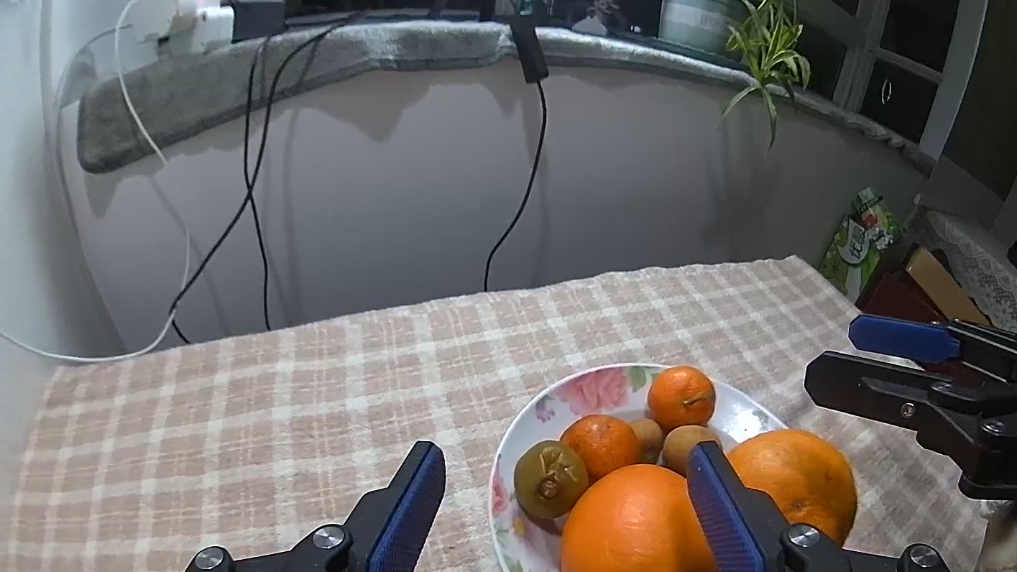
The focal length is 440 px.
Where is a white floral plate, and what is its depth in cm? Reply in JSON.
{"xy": [529, 424], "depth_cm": 21.5}
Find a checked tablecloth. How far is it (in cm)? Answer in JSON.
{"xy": [252, 417], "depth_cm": 21.1}
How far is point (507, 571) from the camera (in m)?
0.154
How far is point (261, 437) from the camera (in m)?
0.204
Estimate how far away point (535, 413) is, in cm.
22.1
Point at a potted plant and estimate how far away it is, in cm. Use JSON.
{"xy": [709, 11], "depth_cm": 43.4}
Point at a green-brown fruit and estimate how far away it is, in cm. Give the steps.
Pixel: (547, 478)
Opposite edges: (521, 508), (576, 452)
Span in pixels = √((576 − 521)² + (508 − 452)²) = 78 px
Actual span ≈ 3.3 cm
Distance = focal length × actual span / span in pixels = 440 × 3.3 / 78 = 18.6 cm
